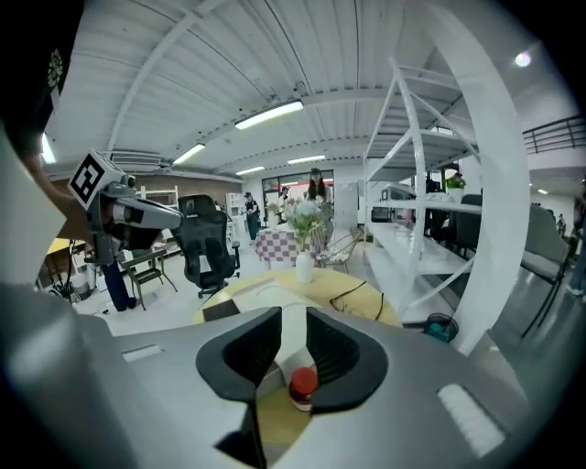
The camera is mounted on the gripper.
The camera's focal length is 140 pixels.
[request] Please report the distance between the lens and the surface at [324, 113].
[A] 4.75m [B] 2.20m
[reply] B
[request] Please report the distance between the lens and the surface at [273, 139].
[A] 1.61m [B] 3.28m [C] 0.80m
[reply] B
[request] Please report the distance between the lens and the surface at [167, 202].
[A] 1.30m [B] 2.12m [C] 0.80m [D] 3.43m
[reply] D
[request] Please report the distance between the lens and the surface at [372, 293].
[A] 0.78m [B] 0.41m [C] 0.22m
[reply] B
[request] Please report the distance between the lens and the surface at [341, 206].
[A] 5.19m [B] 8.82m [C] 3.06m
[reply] A
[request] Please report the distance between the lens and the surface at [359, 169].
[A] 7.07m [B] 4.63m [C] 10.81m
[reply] B
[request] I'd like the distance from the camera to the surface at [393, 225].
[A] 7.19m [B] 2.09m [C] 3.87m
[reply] B
